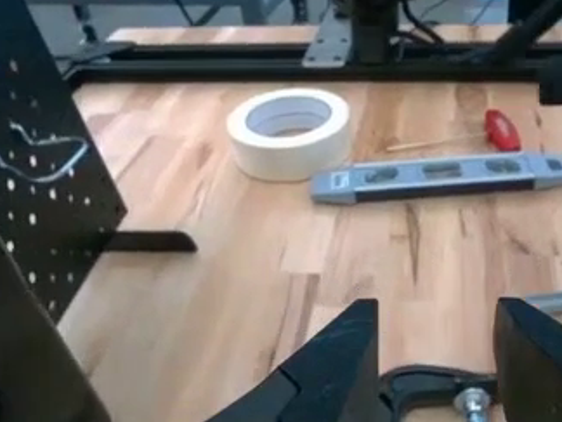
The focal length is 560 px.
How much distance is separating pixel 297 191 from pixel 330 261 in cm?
9.9

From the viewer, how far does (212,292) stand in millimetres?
423

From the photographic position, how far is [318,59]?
2.222 ft

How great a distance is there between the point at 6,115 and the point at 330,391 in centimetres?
35.0

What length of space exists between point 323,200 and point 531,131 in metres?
0.228

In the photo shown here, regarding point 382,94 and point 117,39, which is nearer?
point 382,94

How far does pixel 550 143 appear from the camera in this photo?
0.507 m

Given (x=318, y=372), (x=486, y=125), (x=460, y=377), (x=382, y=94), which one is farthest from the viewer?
(x=382, y=94)

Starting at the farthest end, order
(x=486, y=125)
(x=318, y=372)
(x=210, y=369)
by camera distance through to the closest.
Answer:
(x=486, y=125), (x=210, y=369), (x=318, y=372)

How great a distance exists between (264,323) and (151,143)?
0.292m

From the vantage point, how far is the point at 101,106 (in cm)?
69.7

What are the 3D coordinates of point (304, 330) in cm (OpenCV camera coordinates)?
(1.6, 8.0, 37.8)

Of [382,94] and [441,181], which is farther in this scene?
[382,94]

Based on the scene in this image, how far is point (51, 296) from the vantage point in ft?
1.287

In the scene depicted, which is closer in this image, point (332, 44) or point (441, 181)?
point (441, 181)

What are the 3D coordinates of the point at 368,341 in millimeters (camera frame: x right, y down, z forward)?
(13, 20, 84)

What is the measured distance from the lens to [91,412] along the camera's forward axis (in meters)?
0.276

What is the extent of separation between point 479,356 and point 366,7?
43.1 centimetres

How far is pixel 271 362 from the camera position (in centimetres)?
36.2

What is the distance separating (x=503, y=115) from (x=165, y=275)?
34.9 cm

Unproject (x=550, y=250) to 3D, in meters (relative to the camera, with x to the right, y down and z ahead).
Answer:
(0.203, 0.030, 0.395)

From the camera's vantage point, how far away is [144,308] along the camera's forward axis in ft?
1.383

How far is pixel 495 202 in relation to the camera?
0.451m
